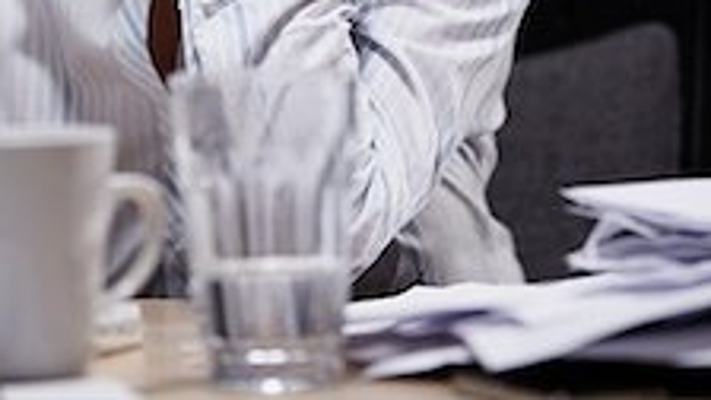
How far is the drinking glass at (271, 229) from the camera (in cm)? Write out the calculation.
Opposite edges: (256, 69), (265, 393)
Actual size ≈ 13.7 cm
Size in pixels = sqrt((265 - 256)^2 + (393 - 69)^2) = 324 px
Focal length ≈ 4480 px
Depth = focal length * actual size / size in pixels = 4480 * 13.7 / 324 = 189.4 cm
